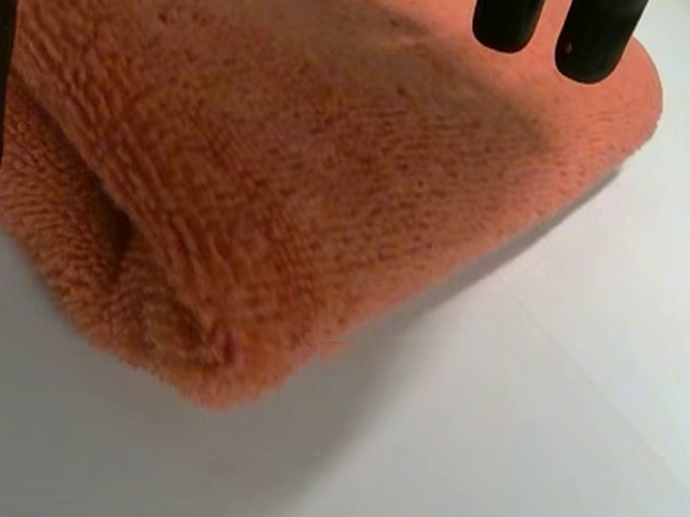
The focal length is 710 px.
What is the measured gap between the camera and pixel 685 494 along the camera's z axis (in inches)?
7.16

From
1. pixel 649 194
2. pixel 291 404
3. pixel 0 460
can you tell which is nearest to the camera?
pixel 0 460

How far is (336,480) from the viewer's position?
0.134 m

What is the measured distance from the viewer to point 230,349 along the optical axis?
0.113 metres

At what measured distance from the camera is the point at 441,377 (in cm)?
16.2

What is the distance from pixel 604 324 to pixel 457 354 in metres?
0.060

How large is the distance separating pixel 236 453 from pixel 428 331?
0.193 ft

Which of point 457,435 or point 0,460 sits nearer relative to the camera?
point 0,460

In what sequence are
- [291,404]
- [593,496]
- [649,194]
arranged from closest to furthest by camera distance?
[291,404]
[593,496]
[649,194]

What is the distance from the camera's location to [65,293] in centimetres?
12.0

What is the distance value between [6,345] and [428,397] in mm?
85

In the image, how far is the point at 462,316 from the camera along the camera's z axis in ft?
0.580

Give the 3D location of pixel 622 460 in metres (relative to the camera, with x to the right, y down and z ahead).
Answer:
(0.066, 0.048, 0.177)

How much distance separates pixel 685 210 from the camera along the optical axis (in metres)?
0.274

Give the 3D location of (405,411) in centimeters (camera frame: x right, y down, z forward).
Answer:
(1.2, 3.1, 15.1)

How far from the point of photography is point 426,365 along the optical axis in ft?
0.530

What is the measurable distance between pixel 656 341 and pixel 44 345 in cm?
17.0

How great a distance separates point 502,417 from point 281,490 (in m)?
0.060

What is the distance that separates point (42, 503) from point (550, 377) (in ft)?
0.397

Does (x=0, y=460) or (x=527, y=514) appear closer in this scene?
(x=0, y=460)

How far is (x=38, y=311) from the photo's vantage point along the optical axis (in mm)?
121

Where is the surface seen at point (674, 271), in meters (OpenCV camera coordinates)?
(0.110, 0.004, 0.243)
